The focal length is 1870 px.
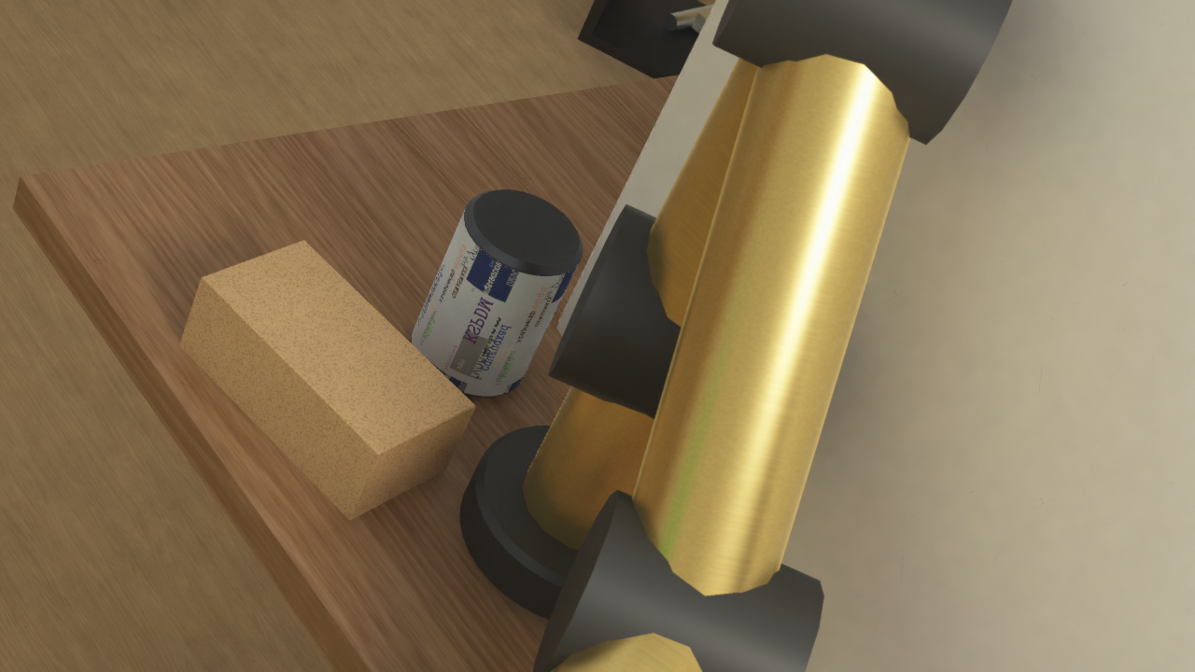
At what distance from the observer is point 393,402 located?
1026mm

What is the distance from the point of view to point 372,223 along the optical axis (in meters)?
1.224

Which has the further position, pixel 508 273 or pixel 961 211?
pixel 508 273

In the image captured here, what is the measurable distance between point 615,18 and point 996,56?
203.8cm

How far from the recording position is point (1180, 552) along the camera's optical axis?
31.22 inches

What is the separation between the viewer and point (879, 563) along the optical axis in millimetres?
956

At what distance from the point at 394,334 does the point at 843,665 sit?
0.311 metres

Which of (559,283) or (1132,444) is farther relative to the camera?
(559,283)

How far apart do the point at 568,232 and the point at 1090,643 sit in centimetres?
41.0

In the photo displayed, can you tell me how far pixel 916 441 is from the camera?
36.61 inches

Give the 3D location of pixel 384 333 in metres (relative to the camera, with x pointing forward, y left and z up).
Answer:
(1.064, 0.121, 0.001)

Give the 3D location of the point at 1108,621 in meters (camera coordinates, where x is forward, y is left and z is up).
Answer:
(0.828, -0.226, -0.126)

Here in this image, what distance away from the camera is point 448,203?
4.168 feet

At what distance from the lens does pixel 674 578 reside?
32.99 inches

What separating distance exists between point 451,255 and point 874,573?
315 mm

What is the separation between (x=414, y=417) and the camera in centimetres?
102.3

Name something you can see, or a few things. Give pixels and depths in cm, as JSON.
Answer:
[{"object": "box", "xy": [326, 377], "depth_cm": 102.0}]

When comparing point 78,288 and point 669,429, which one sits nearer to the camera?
point 669,429
